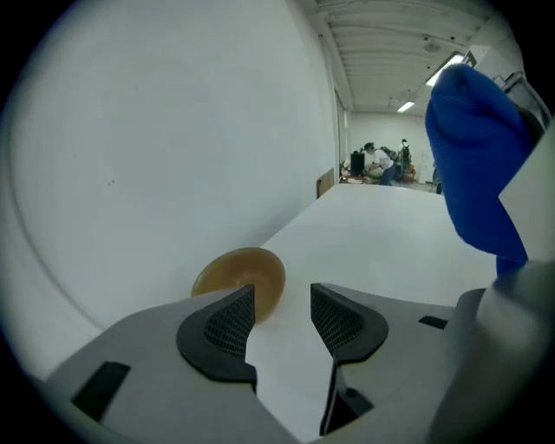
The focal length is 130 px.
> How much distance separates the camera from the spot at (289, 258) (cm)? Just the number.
24.2
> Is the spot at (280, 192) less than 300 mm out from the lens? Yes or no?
no
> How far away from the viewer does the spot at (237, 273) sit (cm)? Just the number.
18.8
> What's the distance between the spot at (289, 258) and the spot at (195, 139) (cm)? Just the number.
29.2
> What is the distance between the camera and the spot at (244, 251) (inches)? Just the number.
7.5
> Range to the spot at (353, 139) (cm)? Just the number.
379.6
